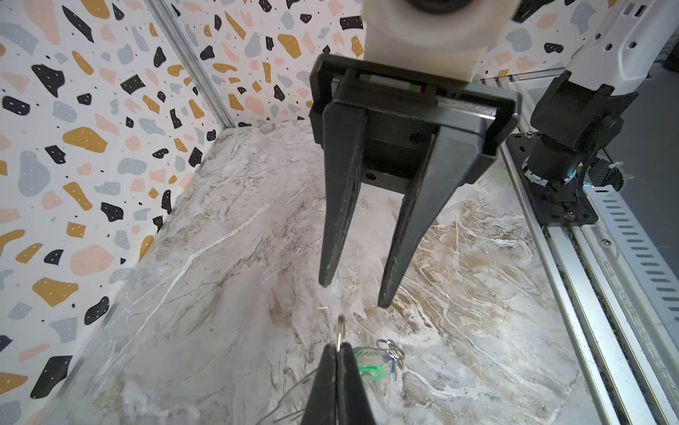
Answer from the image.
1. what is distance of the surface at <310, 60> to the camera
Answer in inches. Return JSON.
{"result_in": 24.1}
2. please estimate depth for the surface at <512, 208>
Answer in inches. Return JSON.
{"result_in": 15.3}
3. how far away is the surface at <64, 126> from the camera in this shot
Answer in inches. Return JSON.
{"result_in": 16.1}
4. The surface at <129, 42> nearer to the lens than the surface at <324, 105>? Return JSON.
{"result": false}
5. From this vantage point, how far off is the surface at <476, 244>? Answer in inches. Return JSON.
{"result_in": 14.4}
